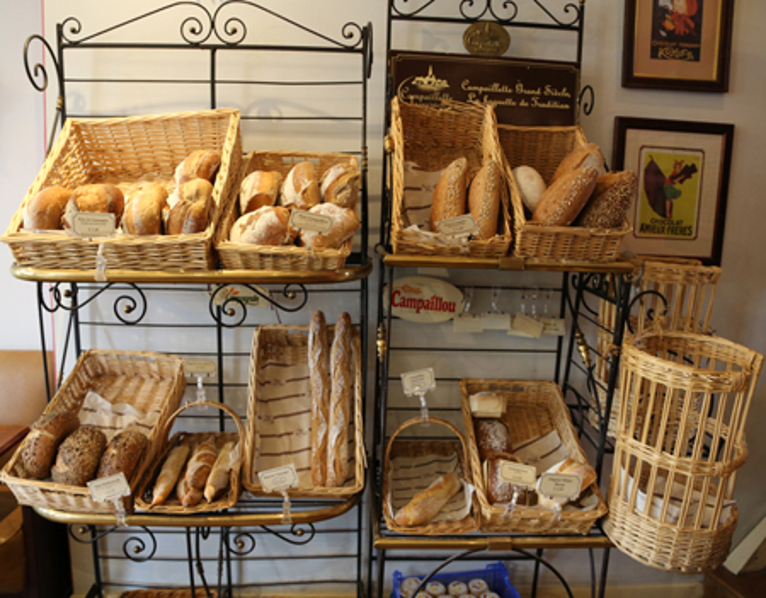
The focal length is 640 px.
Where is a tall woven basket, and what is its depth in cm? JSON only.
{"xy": [680, 448], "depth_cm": 175.7}
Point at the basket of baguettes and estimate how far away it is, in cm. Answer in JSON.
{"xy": [307, 408], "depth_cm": 207.0}
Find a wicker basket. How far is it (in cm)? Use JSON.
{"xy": [274, 373], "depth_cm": 211.5}
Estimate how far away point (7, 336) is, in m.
2.329
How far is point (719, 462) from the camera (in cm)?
176.3
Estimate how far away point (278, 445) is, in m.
1.996
